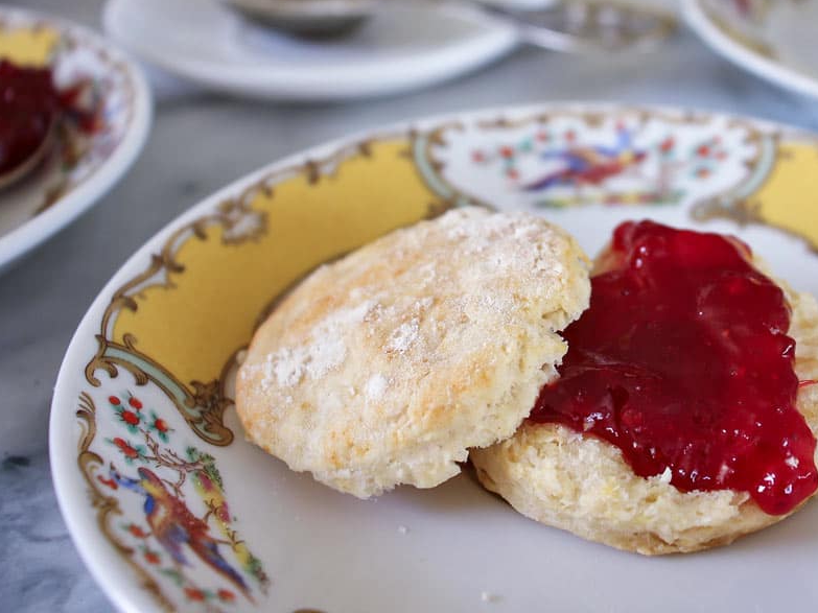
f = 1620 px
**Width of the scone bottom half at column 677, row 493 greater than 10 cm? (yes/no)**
no

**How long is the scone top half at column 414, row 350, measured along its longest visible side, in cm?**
6.5 cm

